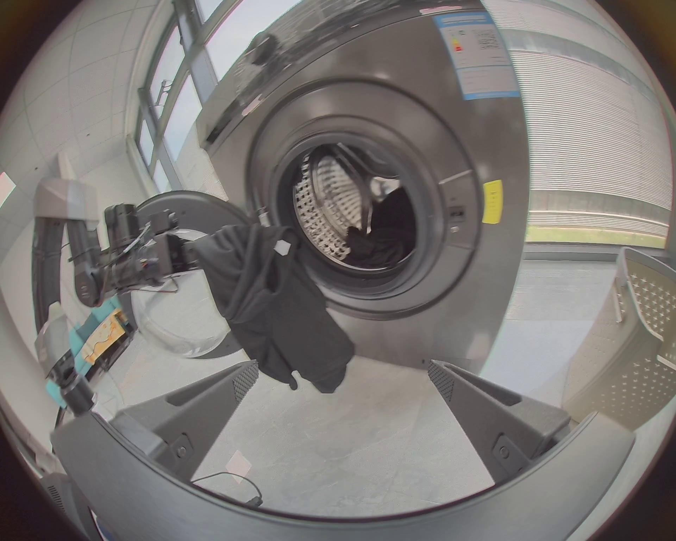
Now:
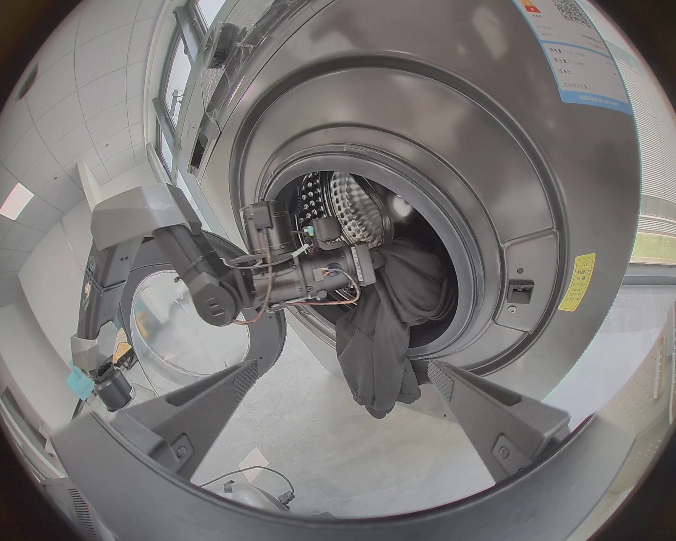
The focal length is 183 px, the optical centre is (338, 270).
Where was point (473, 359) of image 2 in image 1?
[437, 281]
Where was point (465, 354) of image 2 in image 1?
[430, 277]
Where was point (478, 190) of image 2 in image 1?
[420, 151]
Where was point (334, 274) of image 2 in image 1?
moved
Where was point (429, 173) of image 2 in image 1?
[393, 143]
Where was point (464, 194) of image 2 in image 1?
[412, 153]
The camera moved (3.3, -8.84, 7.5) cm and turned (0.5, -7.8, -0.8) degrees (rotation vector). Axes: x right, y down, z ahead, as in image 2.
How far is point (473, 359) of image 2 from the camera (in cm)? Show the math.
Match in image 1: (437, 281)
Lens distortion: too large to triangulate
Depth ~ 18.5 cm
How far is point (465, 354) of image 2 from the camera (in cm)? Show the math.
Match in image 1: (430, 277)
Lens distortion: too large to triangulate
Depth ~ 18.8 cm
